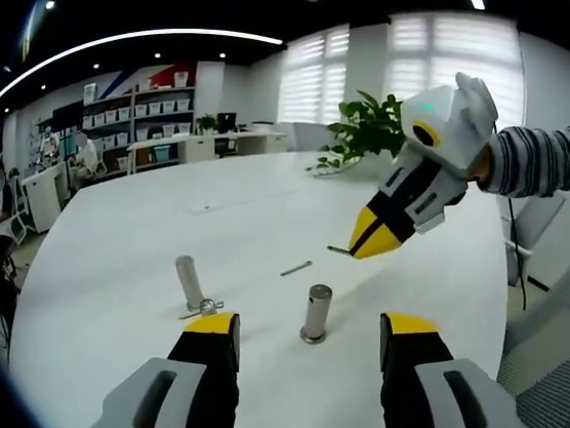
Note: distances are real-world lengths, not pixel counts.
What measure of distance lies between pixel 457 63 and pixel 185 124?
503.1 cm

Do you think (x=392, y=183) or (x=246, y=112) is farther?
(x=246, y=112)

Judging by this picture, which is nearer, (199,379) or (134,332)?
(199,379)

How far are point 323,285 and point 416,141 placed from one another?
0.508 feet

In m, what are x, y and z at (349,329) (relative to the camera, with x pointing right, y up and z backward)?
(0.066, -0.123, -0.200)

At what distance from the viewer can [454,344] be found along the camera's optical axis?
155 millimetres

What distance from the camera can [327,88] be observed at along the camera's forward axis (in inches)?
117.02

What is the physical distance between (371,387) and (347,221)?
1.141 ft

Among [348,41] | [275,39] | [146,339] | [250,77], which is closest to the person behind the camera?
[146,339]

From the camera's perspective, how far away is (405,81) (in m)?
1.958

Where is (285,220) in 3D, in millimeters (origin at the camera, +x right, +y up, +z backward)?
(1, -12, -442)

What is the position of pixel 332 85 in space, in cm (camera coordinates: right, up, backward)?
(69.0, 198.6, -287.7)

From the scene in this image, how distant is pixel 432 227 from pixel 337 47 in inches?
143.39

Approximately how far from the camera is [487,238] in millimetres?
383

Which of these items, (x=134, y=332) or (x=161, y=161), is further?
(x=161, y=161)

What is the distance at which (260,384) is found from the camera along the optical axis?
0.472 ft

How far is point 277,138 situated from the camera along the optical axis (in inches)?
124.25

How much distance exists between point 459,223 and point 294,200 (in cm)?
47.4

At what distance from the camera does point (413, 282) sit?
263 millimetres

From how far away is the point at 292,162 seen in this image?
3.317 ft

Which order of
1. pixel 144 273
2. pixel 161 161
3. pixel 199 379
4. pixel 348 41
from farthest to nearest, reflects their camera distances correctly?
pixel 161 161 → pixel 348 41 → pixel 144 273 → pixel 199 379

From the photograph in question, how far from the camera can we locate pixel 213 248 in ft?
1.095

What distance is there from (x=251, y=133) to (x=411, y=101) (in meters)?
3.228
